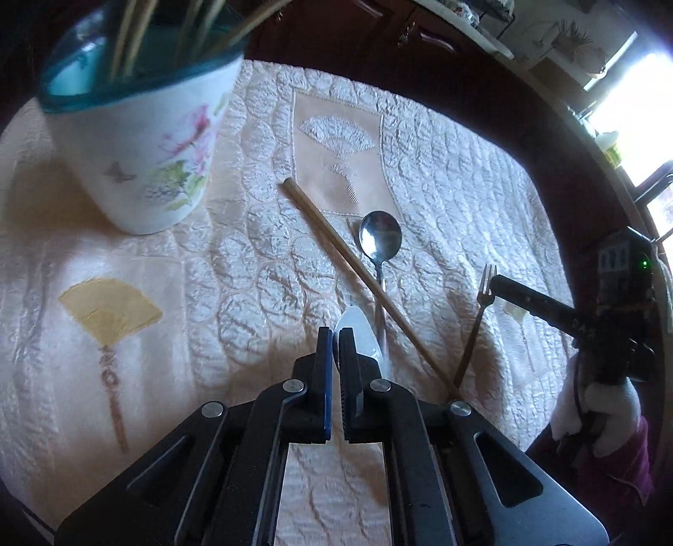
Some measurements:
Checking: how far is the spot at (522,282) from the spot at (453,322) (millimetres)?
Straight line: 176 millimetres.
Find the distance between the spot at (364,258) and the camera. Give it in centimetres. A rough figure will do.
Depth: 20 centimetres.
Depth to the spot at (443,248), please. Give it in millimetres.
240 millimetres from the camera.
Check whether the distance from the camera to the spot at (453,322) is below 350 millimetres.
yep
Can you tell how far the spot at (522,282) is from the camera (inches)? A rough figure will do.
Around 11 inches.
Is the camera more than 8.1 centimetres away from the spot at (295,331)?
yep
